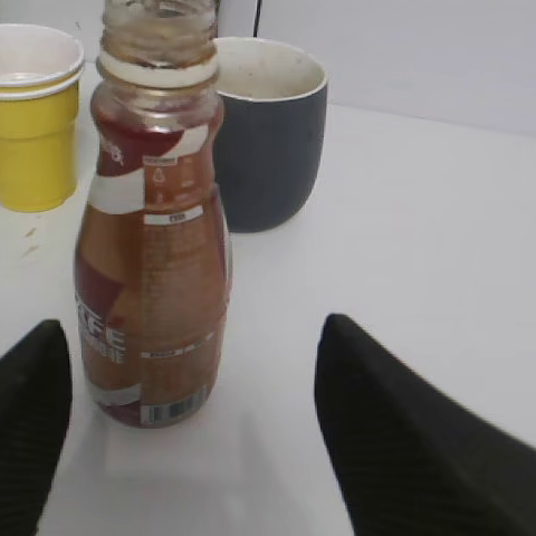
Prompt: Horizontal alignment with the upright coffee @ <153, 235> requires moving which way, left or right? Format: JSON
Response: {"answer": "left"}

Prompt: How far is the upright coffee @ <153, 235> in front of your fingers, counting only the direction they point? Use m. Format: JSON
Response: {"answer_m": 0.04}

